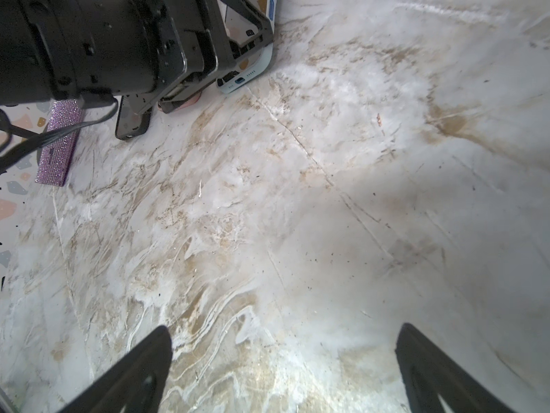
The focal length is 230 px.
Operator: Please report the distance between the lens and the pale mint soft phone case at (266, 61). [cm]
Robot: 21.7 cm.
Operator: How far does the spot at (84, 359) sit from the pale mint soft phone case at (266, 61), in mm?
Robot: ~394 mm
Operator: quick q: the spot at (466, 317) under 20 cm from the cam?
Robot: Yes
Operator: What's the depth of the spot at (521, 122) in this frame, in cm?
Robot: Estimated at 11.6 cm.
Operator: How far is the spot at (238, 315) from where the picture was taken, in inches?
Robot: The camera is 7.5 in from the spot at (238, 315).
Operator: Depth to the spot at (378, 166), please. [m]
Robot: Approximately 0.152 m.
